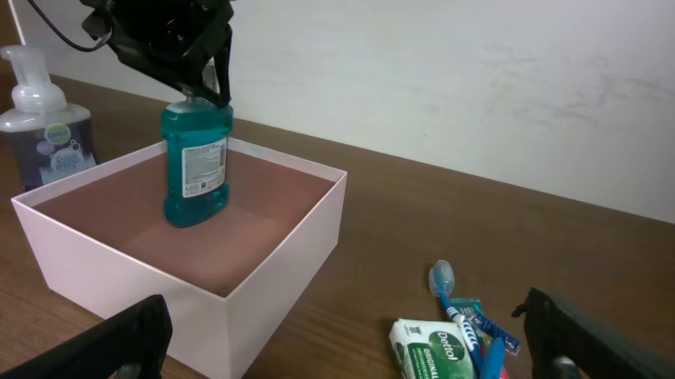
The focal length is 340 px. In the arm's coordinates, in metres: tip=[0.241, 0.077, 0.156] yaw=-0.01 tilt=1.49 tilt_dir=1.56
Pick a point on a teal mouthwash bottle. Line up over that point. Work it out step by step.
Teal mouthwash bottle: pixel (195, 122)
Spot straight below the gripper: below the image
Offset right in the image ≈ -0.135 m
Offset up in the image ≈ 0.255 m
Image right, in the arm's axes = (cos(yaw), sin(yaw)) = (cos(-0.01), sin(-0.01)) = (1.000, -0.010)
Image up, in the arm's axes = (-sin(yaw), cos(yaw)) = (0.010, 1.000)
Move = offset right × image right + offset up × image up = -0.135 × (1.000, -0.010) + 0.255 × (0.010, 1.000) = (-0.132, 0.256) m
Target = tip + move = (0.241, 0.077) + (-0.132, 0.256) = (0.109, 0.333) m
Distance to move = √((-0.132)² + 0.256²) = 0.288 m
Lined up already (within 0.02 m)? 0.288 ≥ 0.02, so no
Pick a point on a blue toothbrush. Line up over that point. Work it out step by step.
Blue toothbrush: pixel (441, 275)
Spot straight below the gripper: below the image
Offset right in the image ≈ 0.119 m
Offset up in the image ≈ 0.183 m
Image right, in the arm's axes = (cos(yaw), sin(yaw)) = (cos(-0.01), sin(-0.01)) = (1.000, -0.010)
Image up, in the arm's axes = (-sin(yaw), cos(yaw)) = (0.010, 1.000)
Move = offset right × image right + offset up × image up = 0.119 × (1.000, -0.010) + 0.183 × (0.010, 1.000) = (0.121, 0.182) m
Target = tip + move = (0.241, 0.077) + (0.121, 0.182) = (0.362, 0.259) m
Distance to move = √(0.121² + 0.182²) = 0.219 m
Lined up already (within 0.02 m)? 0.219 ≥ 0.02, so no
